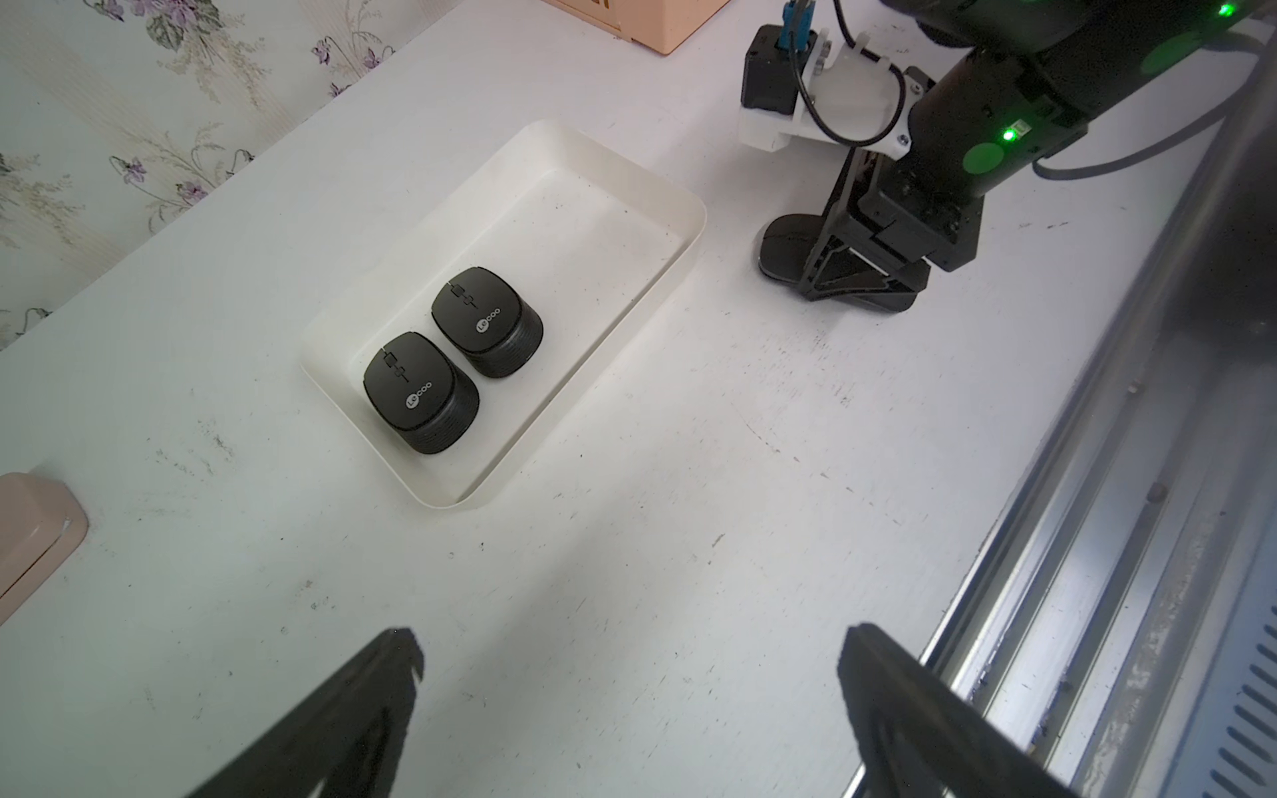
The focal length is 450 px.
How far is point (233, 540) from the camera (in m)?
0.311
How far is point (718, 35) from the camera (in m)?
0.447
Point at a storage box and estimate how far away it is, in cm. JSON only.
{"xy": [658, 28], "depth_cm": 42.9}
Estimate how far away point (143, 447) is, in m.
0.349
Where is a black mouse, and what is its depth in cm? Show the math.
Pixel: (485, 317)
Opposite edges: (458, 349), (517, 293)
Span in the image = sqrt((517 - 458)^2 + (349 - 293)^2) = 81 px
True span ≈ 5.6 cm
Distance = focal length * true span / span in the image = 450 * 5.6 / 81 = 31.1 cm
